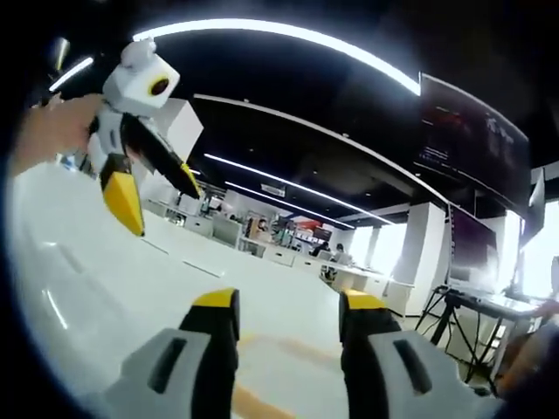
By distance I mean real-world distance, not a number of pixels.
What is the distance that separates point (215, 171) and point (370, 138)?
413.2 cm

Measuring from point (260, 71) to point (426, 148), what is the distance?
96.74 inches

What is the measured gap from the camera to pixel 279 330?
275 millimetres

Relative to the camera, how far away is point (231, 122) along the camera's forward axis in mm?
3210

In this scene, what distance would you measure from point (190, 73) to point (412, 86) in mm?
3094

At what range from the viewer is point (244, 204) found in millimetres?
4872

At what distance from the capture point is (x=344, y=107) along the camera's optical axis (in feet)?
7.34

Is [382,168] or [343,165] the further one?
[343,165]

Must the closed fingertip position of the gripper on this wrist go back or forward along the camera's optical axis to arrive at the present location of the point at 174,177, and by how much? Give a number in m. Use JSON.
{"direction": "forward", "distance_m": 0.047}

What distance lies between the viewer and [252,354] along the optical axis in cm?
18.1

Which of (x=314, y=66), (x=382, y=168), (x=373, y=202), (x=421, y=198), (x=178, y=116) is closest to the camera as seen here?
(x=314, y=66)

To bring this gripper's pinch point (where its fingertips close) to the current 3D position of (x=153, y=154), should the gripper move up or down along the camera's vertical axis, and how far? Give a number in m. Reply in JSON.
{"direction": "up", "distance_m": 0.120}

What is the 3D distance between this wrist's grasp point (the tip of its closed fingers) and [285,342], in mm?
188

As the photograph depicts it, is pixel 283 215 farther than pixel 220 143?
Yes

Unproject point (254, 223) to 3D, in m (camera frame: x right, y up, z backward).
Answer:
(-0.490, -0.166, -2.512)

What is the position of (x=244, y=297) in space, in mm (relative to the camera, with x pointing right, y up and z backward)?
(-106, -197, -382)

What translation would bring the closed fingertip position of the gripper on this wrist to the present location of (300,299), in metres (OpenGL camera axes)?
(0.021, -0.204, -0.370)

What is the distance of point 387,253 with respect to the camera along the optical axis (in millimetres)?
4922

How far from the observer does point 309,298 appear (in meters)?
0.55

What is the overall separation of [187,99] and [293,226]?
3.97 meters

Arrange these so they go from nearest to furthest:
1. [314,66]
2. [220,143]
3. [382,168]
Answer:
[314,66]
[382,168]
[220,143]

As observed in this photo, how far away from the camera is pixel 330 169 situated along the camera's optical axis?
3.95 metres

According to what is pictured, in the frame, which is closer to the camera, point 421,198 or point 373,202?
point 421,198

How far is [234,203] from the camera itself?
483.6cm

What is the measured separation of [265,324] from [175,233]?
0.69 meters

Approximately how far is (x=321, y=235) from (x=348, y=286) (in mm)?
2145

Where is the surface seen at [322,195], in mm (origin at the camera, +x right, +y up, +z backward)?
(918, 450, -5104)
